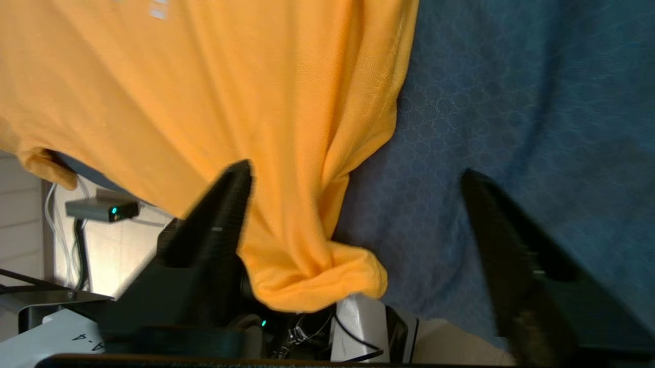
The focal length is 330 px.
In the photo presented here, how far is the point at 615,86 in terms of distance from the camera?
0.129m

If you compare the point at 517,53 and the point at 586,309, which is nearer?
the point at 586,309

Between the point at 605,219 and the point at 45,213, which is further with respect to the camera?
the point at 45,213

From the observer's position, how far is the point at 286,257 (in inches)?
8.44

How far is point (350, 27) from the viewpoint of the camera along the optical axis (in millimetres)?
155

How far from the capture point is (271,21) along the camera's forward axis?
0.567 feet

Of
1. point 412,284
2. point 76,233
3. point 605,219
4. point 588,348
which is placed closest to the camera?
point 588,348

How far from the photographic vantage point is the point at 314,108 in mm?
165

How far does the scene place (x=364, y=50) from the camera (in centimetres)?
15.5

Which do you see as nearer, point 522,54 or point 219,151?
point 522,54

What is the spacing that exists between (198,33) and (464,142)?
0.160m

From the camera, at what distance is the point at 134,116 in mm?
231

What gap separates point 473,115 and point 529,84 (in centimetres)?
2.6

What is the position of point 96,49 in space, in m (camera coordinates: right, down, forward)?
(-0.164, -0.096, 0.229)

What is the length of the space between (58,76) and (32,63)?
0.102 ft

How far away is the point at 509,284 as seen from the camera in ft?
0.280

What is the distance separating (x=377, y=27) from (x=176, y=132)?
0.146 metres

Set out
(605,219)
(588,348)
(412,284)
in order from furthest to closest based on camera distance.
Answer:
1. (412,284)
2. (605,219)
3. (588,348)

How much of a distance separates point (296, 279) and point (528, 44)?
17.6 cm

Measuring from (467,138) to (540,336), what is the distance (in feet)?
0.338

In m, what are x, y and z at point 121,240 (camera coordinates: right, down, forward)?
(-0.785, 0.204, 1.229)

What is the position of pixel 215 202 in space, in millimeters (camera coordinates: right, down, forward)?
(-33, 5, 96)

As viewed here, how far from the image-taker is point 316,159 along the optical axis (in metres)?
0.171
